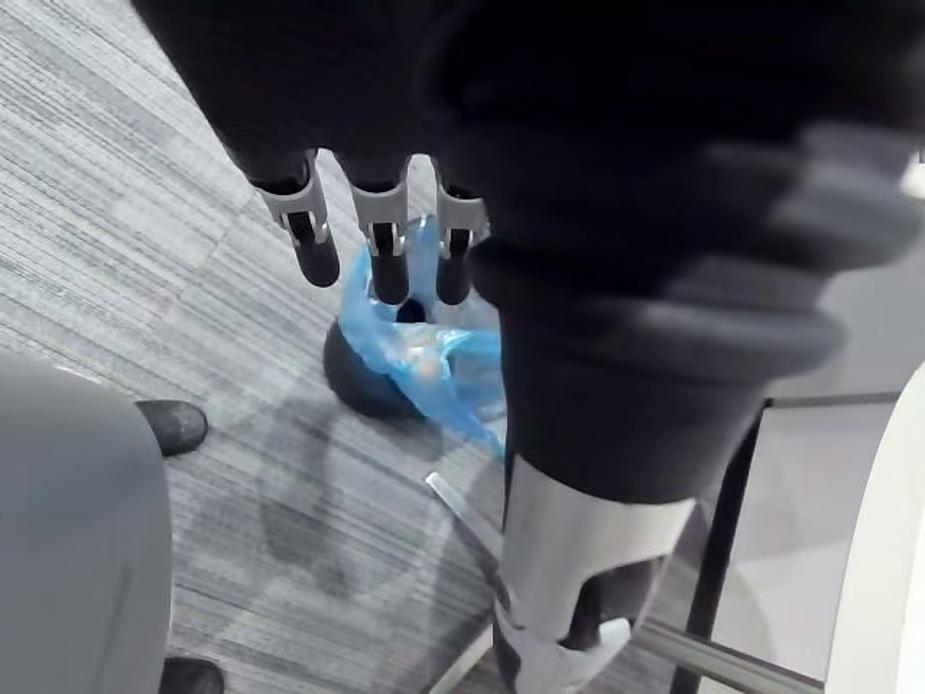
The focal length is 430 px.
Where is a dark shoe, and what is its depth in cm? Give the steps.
Pixel: (178, 422)
Endpoints: (166, 401), (191, 450)
Apparent span = √((191 − 166)² + (450 − 401)²) = 55 px
Physical span ≈ 6.3 cm
Distance = focal length × physical span / apparent span = 430 × 6.3 / 55 = 49.3 cm
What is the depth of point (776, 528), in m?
0.855
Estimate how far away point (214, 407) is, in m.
0.532
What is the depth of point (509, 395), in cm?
7.9
